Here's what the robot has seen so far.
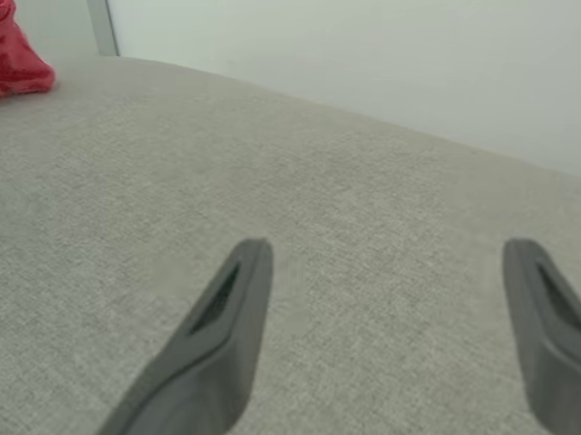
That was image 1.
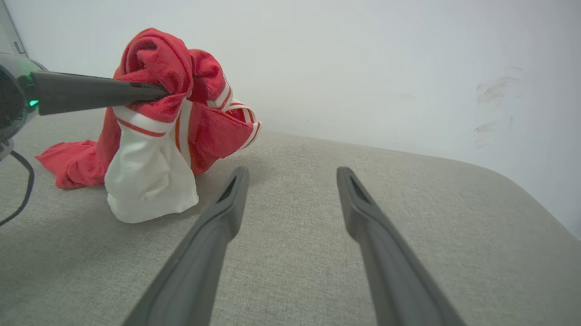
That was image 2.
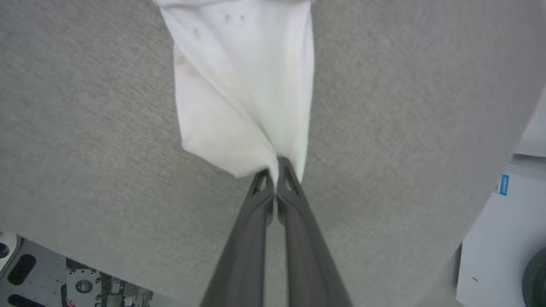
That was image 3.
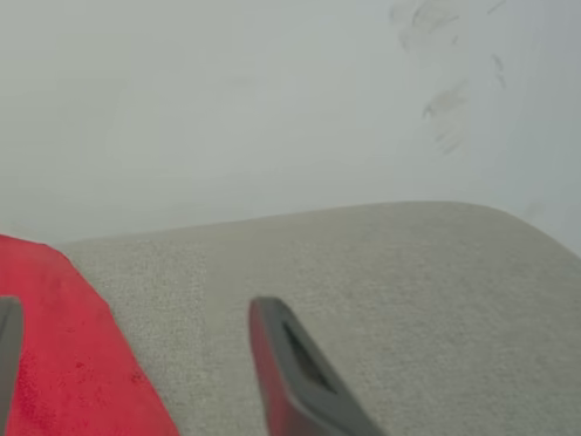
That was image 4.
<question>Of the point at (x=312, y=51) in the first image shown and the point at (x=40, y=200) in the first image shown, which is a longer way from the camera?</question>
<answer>the point at (x=312, y=51) in the first image shown</answer>
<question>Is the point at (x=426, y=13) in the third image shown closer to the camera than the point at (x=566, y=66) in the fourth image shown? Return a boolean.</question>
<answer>true</answer>
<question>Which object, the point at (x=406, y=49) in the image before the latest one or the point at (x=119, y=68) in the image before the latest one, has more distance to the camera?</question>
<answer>the point at (x=406, y=49) in the image before the latest one</answer>
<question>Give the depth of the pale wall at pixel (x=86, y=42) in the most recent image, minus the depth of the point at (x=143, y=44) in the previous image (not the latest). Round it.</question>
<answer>44 cm</answer>
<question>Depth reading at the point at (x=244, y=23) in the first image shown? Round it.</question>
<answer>75 cm</answer>
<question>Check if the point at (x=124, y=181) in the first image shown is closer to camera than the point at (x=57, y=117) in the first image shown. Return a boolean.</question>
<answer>true</answer>
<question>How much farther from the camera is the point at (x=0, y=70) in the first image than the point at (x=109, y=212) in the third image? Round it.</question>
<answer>34 cm</answer>
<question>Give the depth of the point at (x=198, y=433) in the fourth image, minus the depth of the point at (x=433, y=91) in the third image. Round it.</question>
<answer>9 cm</answer>
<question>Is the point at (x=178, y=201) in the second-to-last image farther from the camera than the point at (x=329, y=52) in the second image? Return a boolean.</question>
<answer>false</answer>
